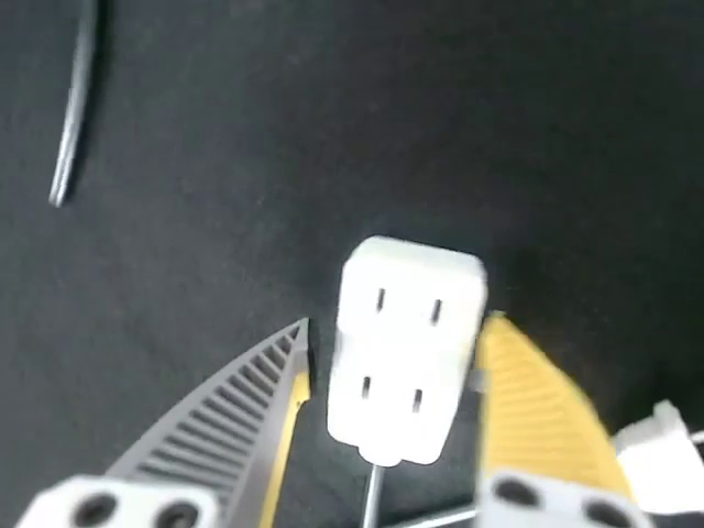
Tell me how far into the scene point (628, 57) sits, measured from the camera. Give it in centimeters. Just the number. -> 10.8
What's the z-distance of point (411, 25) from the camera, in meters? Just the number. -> 0.117
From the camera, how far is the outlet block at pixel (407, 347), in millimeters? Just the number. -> 108
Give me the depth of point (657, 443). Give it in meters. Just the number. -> 0.107
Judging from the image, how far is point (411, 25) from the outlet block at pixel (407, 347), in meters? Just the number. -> 0.074
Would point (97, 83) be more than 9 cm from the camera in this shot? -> yes
